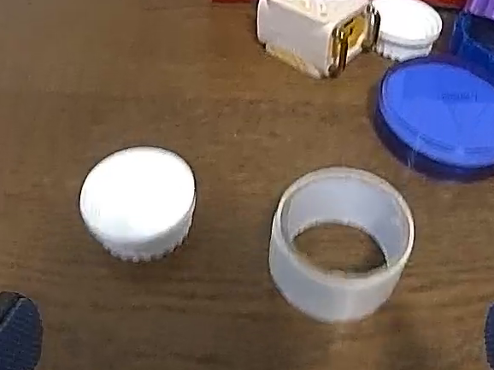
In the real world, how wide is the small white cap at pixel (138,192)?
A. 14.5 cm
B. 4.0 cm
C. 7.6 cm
B
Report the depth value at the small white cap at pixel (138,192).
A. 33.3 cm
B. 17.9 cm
B
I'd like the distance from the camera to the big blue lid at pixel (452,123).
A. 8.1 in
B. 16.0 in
A
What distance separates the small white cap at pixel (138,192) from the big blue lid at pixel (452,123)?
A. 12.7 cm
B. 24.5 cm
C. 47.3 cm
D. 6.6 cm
A
